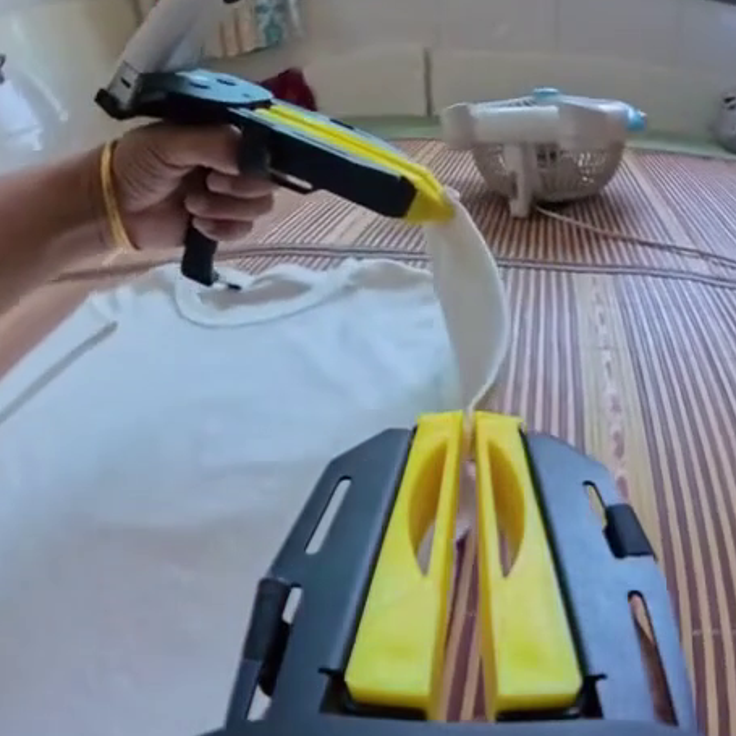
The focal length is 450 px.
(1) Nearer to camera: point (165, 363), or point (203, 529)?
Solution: Point (203, 529).
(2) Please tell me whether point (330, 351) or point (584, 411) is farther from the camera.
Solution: Point (330, 351).
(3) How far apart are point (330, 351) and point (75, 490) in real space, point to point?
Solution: 0.250 m.
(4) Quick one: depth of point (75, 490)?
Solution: 0.330 m.
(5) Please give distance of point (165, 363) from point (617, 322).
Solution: 0.440 m.
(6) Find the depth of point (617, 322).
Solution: 0.384 m.
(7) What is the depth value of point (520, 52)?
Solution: 1.209 m.
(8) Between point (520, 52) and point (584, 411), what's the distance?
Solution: 1.414 m.
